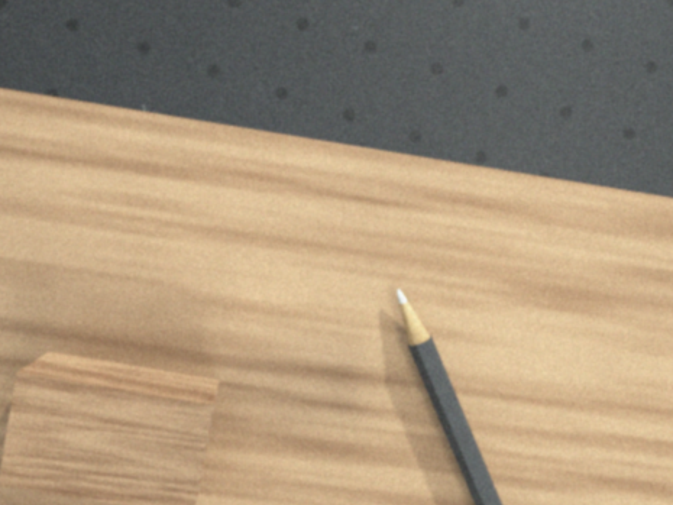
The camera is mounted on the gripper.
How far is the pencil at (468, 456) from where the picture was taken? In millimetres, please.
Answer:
181 mm
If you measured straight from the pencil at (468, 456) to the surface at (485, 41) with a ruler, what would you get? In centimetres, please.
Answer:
12.0 cm
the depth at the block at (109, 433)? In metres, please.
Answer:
0.151 m
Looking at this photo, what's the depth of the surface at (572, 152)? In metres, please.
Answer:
0.188 m
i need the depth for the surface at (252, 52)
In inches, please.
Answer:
6.9 in
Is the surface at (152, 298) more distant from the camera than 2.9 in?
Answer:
yes
